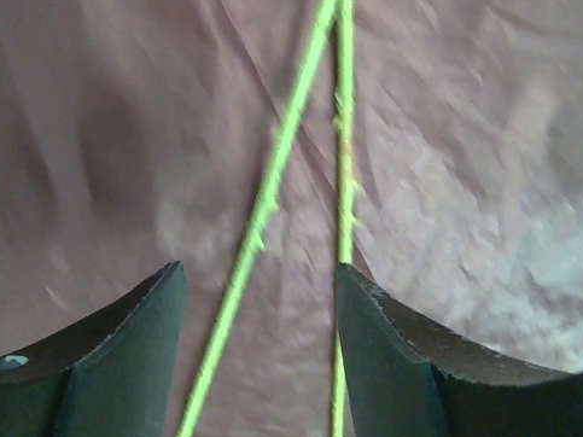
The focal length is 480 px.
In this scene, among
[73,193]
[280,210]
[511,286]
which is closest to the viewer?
[73,193]

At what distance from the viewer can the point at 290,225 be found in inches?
7.65

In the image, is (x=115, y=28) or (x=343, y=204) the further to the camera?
(x=343, y=204)

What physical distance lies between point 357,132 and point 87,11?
0.103 metres

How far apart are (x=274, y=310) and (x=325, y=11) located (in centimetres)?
12.6

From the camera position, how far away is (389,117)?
18.7 cm

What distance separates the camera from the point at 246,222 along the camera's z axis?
0.614 ft

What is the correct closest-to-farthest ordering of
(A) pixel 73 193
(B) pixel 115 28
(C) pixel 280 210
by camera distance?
(B) pixel 115 28, (A) pixel 73 193, (C) pixel 280 210

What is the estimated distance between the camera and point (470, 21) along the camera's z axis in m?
0.181

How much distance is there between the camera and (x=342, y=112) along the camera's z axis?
0.179 m

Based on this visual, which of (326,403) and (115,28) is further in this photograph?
(326,403)

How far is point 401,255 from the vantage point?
0.737 feet

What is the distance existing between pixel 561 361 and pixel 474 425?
0.986 ft

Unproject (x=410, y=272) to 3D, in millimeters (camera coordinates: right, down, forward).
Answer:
(57, 26, 232)

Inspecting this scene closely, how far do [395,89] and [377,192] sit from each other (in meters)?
0.043

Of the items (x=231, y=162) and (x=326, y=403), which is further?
(x=326, y=403)

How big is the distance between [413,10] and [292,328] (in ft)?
0.473

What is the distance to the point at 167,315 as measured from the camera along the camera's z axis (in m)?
0.114

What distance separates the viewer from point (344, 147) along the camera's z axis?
7.31 inches

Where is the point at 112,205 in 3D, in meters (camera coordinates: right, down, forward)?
(-0.063, -0.004, 0.162)

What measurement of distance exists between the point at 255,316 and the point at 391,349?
13.6 centimetres

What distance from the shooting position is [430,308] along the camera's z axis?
250mm

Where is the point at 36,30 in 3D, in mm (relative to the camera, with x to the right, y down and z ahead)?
(-71, -52, 126)
